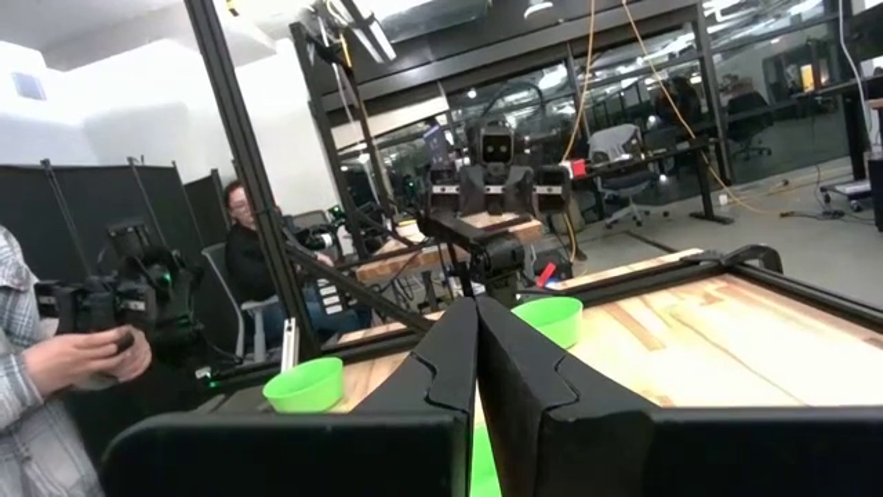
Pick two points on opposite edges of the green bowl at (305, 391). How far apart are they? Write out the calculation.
Real size ≈ 10.8 cm
Edge pixels: (266, 385), (342, 385)
Apparent size = 342 − 266 = 76 px
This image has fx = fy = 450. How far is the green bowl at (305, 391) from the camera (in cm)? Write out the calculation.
Depth = focal length × real size ÷ apparent size = 450 × 10.8 ÷ 76 = 63.9 cm
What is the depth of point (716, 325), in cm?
56.6
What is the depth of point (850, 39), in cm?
300.1
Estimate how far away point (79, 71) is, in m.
3.409
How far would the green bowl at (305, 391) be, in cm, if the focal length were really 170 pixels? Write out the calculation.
Depth = focal length × real size ÷ apparent size = 170 × 10.8 ÷ 76 = 24.2 cm
